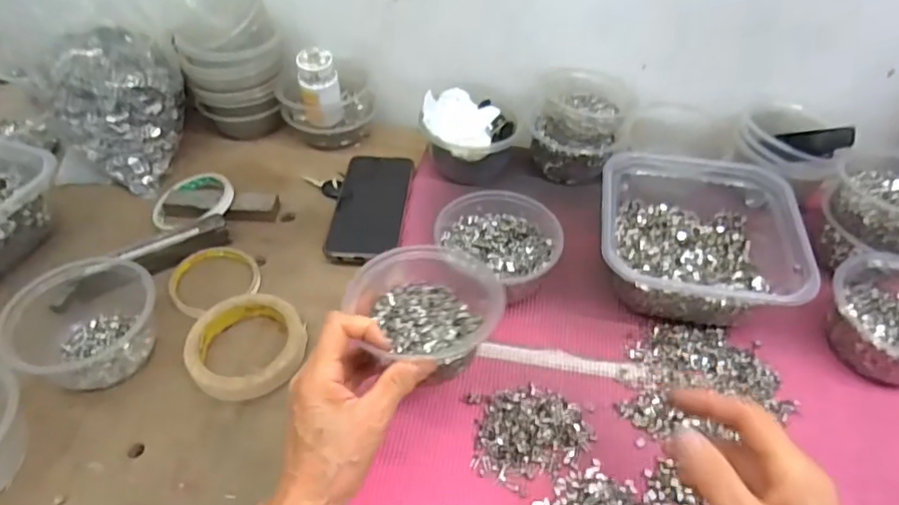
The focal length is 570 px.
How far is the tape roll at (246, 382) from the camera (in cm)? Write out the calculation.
Edge pixels: (183, 347), (306, 347)
Actual size ~ 10.7 cm
Size in pixels = 306 - 183 = 123 px
Distance from the camera = focal length * actual size / size in pixels = 570 * 10.7 / 123 = 49.6 cm
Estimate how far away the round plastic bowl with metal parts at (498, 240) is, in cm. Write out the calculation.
Edge pixels: (445, 205), (540, 283)
Actual size ~ 11.7 cm
Size in pixels = sqrt((540 - 445)**2 + (283 - 205)**2) = 123 px
Distance from the camera = focal length * actual size / size in pixels = 570 * 11.7 / 123 = 54.2 cm
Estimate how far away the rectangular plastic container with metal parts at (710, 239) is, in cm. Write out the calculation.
Edge pixels: (601, 255), (814, 255)
Actual size ~ 20.5 cm
Size in pixels = 814 - 601 = 213 px
Distance from the camera = focal length * actual size / size in pixels = 570 * 20.5 / 213 = 54.9 cm
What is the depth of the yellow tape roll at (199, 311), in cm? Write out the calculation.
Edge pixels: (170, 297), (255, 260)
Actual size ~ 9.2 cm
Size in pixels = sqrt((255 - 170)**2 + (297 - 260)**2) = 93 px
Distance from the camera = focal length * actual size / size in pixels = 570 * 9.2 / 93 = 56.4 cm
